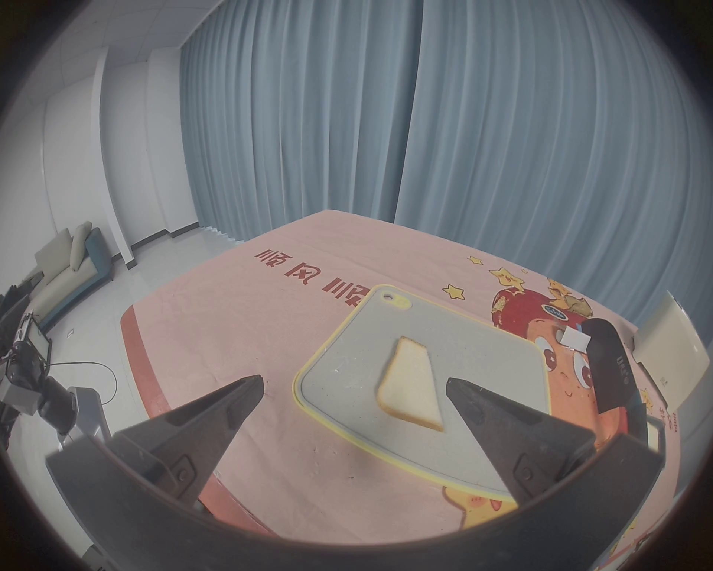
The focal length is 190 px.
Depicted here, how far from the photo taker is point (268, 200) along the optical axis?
1403 mm

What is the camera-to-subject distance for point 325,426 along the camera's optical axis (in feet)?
0.439

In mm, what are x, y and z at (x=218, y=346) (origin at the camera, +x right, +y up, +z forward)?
(-154, -68, 182)

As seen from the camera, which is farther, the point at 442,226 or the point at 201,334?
the point at 442,226

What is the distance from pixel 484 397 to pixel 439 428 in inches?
3.76

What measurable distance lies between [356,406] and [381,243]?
330mm

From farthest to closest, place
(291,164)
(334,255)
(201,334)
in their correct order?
(291,164) > (334,255) > (201,334)

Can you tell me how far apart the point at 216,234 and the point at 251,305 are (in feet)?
8.920

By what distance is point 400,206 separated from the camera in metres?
0.914

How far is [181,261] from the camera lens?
169.9 cm

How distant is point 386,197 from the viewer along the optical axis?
94.4 cm

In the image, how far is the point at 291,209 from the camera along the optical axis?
1364 millimetres

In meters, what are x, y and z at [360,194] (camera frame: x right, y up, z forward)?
(0.025, 0.509, 1.020)

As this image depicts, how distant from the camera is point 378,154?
2.790 feet

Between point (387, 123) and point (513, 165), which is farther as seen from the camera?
point (387, 123)

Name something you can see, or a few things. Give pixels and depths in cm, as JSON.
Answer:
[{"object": "cutting board", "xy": [476, 357], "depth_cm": 18.9}, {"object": "bread", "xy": [409, 383], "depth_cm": 15.9}]

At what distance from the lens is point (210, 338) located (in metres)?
0.188

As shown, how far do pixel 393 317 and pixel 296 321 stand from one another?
0.117 meters
